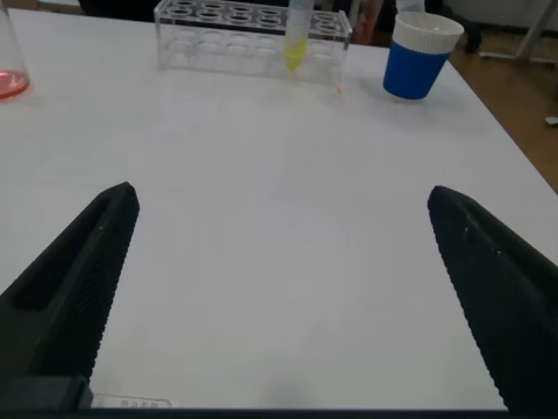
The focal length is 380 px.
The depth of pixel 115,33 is 0.560m.
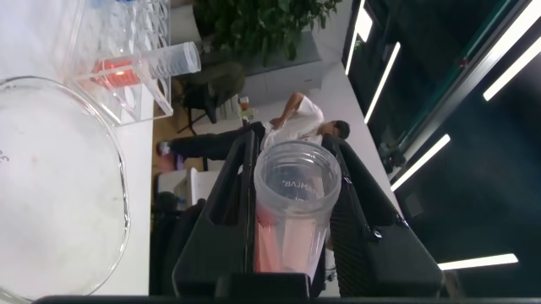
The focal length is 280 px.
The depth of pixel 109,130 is 0.312m.
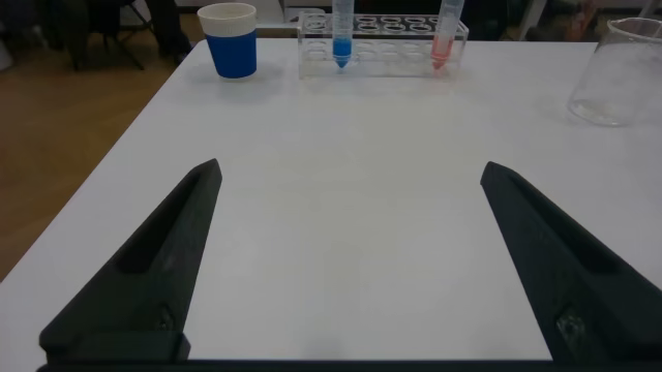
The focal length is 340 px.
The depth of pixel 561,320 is 0.084m.
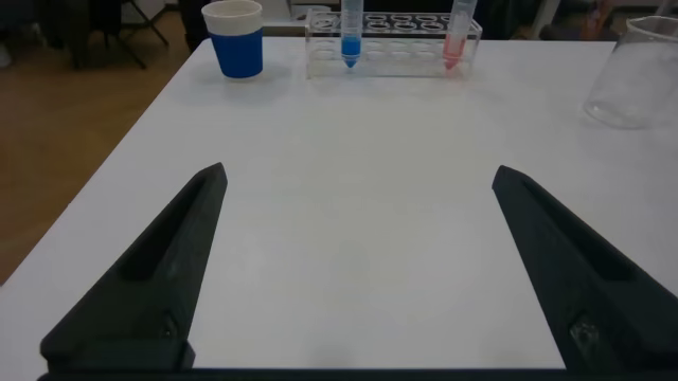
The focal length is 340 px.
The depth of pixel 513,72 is 0.521m.
